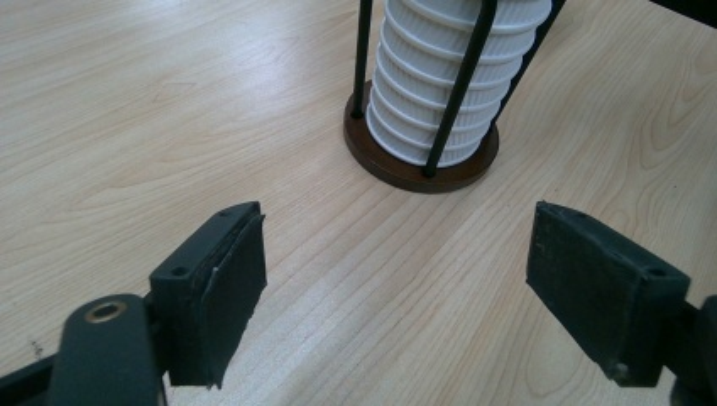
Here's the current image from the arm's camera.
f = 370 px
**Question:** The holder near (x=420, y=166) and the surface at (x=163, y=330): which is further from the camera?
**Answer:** holder near (x=420, y=166)

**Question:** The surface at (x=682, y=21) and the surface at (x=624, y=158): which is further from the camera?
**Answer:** surface at (x=682, y=21)

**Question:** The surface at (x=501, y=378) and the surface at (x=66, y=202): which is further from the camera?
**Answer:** surface at (x=66, y=202)

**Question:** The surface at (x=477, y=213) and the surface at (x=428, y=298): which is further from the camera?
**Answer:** surface at (x=477, y=213)

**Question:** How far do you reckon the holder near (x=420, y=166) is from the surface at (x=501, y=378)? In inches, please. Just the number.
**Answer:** 4.8

